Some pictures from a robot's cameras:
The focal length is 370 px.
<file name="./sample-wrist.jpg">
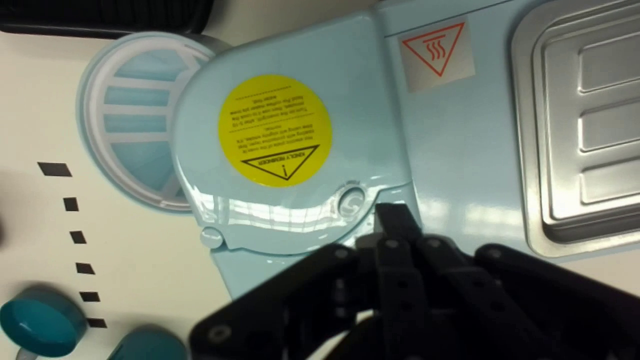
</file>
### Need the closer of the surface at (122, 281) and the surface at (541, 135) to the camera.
The surface at (541, 135) sits closer.

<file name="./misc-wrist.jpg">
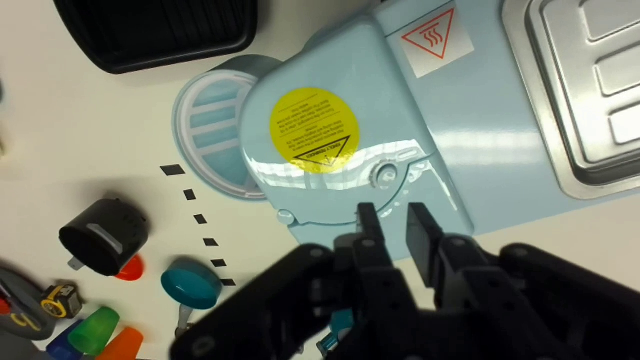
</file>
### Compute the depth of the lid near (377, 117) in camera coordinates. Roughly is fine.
Close to 238mm.

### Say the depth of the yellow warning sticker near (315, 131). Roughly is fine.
Maybe 253mm.

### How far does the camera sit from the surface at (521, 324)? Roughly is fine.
81mm.

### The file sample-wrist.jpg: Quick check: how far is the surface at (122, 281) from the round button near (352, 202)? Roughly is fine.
Looks like 446mm.

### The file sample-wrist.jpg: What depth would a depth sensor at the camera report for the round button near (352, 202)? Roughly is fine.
Roughly 218mm.

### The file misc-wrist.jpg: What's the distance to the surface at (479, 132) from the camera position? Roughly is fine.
Maybe 234mm.

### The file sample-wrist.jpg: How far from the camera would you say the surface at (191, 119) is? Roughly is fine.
207mm from the camera.

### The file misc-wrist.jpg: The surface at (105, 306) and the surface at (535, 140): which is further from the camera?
The more distant is the surface at (105, 306).

